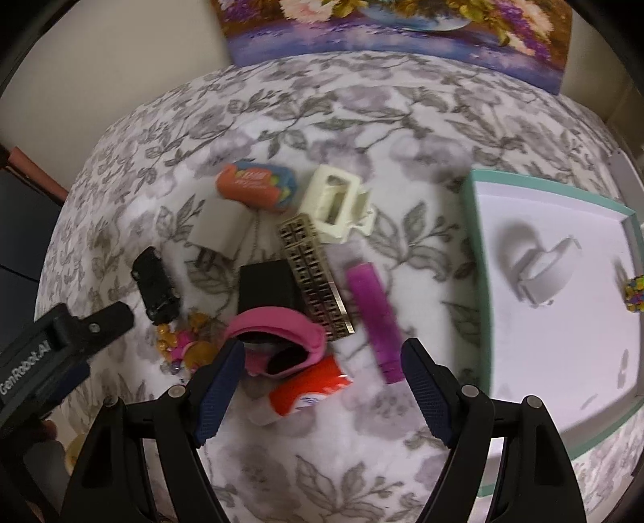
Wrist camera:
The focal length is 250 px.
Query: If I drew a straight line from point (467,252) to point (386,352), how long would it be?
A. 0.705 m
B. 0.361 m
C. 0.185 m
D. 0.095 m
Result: D. 0.095 m
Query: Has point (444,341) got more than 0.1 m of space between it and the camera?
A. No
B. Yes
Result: B. Yes
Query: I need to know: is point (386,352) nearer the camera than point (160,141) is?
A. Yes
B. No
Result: A. Yes
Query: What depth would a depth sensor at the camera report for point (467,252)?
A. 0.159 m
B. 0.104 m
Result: A. 0.159 m
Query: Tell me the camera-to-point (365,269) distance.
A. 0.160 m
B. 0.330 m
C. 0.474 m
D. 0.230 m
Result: A. 0.160 m
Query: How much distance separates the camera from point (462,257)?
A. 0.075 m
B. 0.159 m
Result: B. 0.159 m
